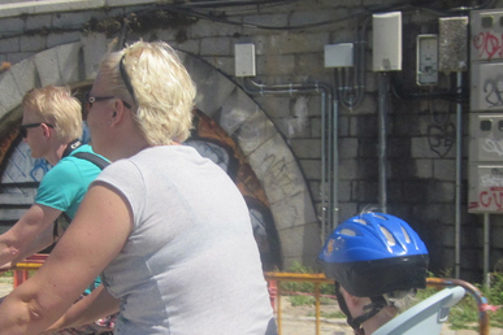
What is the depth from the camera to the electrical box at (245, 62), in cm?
938.3
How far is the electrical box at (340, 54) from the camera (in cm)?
882.8
